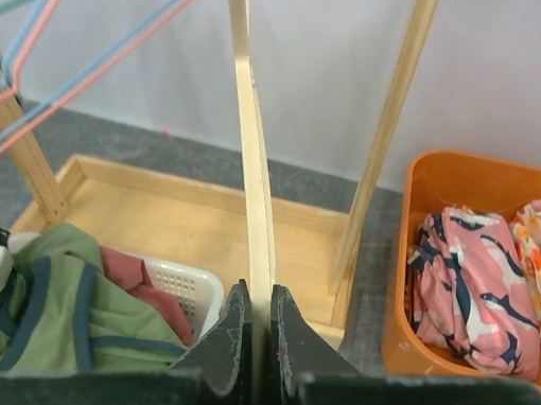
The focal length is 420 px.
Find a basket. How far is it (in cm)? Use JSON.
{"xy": [444, 178], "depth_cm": 73.1}
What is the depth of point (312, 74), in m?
0.731
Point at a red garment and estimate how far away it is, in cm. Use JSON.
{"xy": [126, 270], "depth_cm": 56.1}
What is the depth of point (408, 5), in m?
0.600
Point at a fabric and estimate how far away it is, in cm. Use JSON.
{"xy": [473, 307], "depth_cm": 55.9}
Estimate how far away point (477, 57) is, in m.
0.625
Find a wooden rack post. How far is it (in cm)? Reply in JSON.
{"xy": [385, 125], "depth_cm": 42.0}
